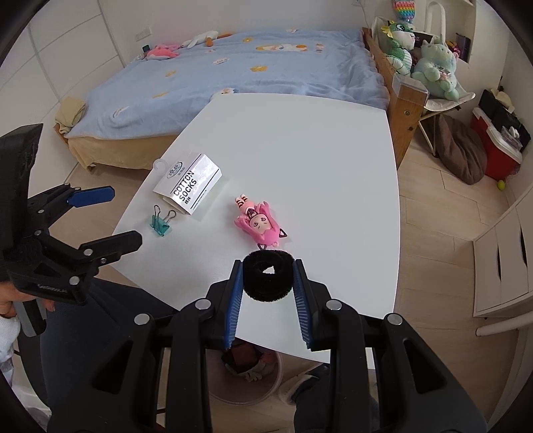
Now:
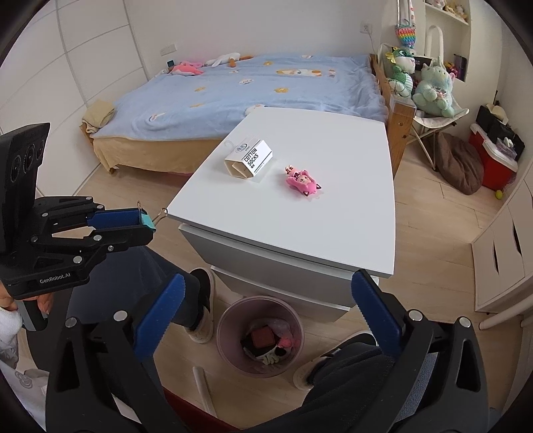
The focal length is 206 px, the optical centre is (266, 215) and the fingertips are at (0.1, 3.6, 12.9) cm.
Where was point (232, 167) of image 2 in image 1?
[164, 200]
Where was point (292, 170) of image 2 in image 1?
[245, 202]
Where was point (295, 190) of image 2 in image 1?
[249, 238]
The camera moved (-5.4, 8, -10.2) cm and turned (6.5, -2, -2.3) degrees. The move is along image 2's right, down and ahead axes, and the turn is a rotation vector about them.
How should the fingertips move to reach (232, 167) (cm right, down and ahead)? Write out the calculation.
Same point in image 1: (164, 200)
Lens distortion: too large to triangulate
Estimated depth ≈ 31.9 cm
Right of the camera ≈ -5.4 cm
Down from the camera ≈ -7.8 cm
From the fingertips = (right, down, depth) - fingertips = (-5.4, -7.8, 31.9) - (0.1, 3.6, 12.9) = (-5.5, -11.4, 19.0) cm
Between the fingers? no
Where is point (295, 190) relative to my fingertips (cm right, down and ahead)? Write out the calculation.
Same point in image 1: (249, 238)
Lens distortion: small
Corrected for the turn = (249, 238) rotated by (-6.5, 2, 2.3) degrees = (255, 261)
Shift in y = 261 - 190 = 71 px
Pixels from centre = 261 - 215 = 46 px
Depth = (focal length · move down - pixels from centre · move ahead) / shift = (206 · 8 - 46 · (-10.2)) / 71 = (1648 - (-469.2)) / 71 = 2117.2 / 71 = 29.8 cm
Right of the camera ≈ 4.4 cm
Down from the camera ≈ -3.7 cm
From the fingertips = (right, down, depth) - fingertips = (4.4, -3.7, 29.8) - (0.1, 3.6, 12.9) = (4.3, -7.3, 16.9) cm
Between the fingers? no
